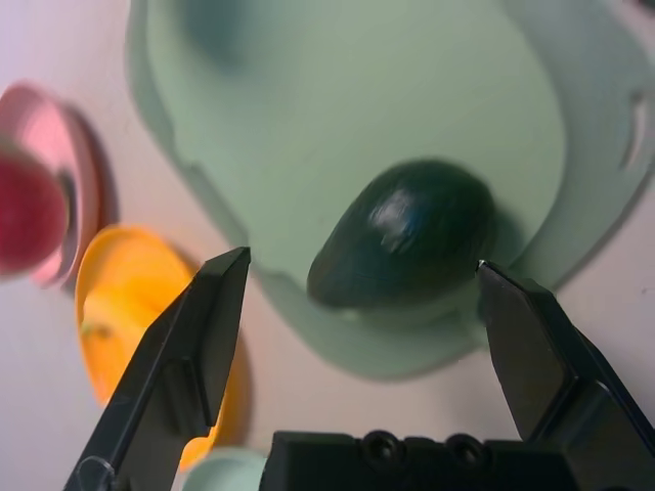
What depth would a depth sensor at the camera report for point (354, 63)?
Judging by eye, point (354, 63) is 204 millimetres from the camera.

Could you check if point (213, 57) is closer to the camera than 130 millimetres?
No

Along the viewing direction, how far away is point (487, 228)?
The range from the camera to point (487, 228) is 142 millimetres.

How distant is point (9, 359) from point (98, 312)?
Straight-line distance, point (98, 312) to point (9, 359): 279 millimetres.

